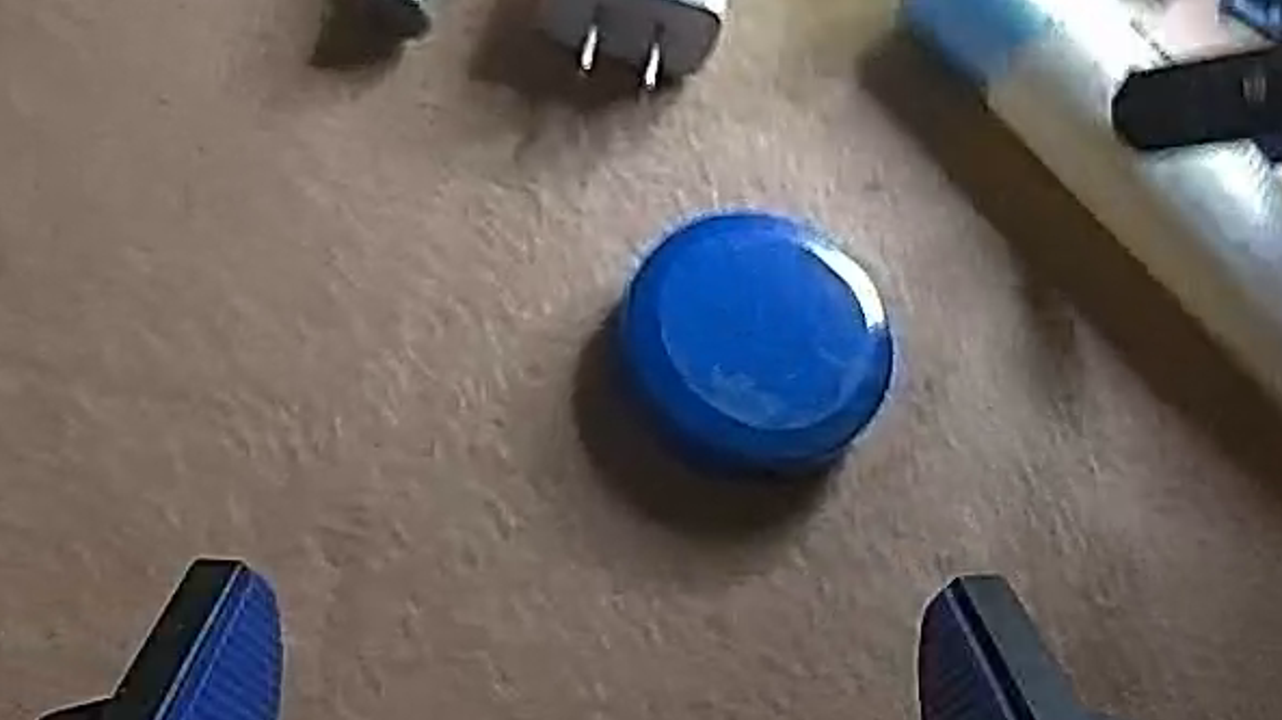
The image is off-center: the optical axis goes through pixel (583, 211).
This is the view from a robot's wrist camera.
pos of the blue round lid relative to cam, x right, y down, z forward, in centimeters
[2.7, 1.8, 23.1]
